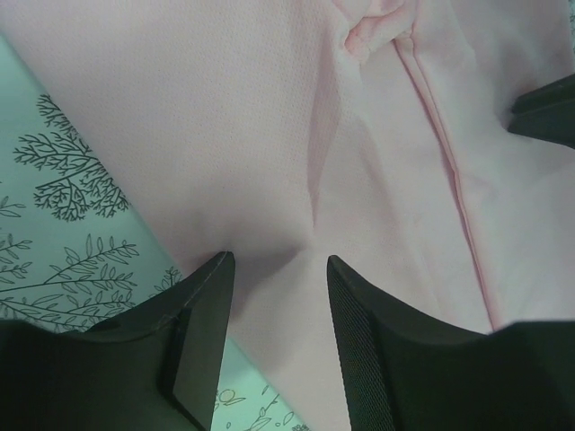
* **remaining stroke from the gripper tips to the pink cloth located at (x=288, y=135):** 0.04 meters
